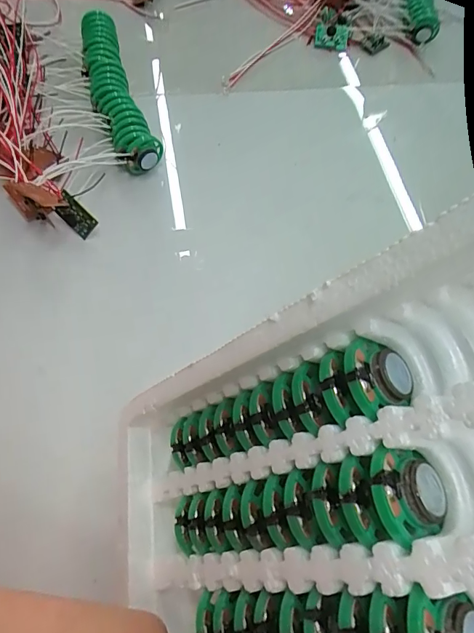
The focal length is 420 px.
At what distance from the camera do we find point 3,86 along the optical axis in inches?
11.86

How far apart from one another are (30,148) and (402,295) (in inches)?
11.21

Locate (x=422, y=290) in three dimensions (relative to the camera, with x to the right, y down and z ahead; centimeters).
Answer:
(4.8, -0.7, 11.0)

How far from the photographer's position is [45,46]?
34.5 centimetres

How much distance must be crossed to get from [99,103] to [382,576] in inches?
12.75

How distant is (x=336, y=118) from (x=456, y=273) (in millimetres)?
347

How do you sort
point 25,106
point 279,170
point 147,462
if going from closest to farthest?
point 147,462
point 25,106
point 279,170

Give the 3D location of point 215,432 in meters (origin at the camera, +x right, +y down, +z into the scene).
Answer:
(-0.008, 0.045, 0.166)

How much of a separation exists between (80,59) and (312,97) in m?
0.19

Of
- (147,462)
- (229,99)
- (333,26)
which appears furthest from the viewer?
(333,26)

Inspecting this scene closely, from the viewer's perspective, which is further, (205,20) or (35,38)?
(205,20)

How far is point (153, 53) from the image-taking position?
0.41 metres

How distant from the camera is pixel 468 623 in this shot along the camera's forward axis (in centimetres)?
9.8

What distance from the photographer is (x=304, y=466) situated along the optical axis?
133 millimetres

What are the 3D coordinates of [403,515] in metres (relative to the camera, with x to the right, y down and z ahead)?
(0.042, 0.051, 0.108)

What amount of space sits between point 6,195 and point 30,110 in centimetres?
6.5

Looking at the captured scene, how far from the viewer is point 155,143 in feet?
0.94

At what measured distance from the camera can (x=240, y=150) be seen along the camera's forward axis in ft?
1.32

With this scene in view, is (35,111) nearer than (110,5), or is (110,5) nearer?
(35,111)

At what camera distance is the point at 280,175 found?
44.7cm

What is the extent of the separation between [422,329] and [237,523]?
0.298 feet

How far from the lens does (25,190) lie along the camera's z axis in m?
0.24

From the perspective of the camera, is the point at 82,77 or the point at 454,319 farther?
the point at 82,77
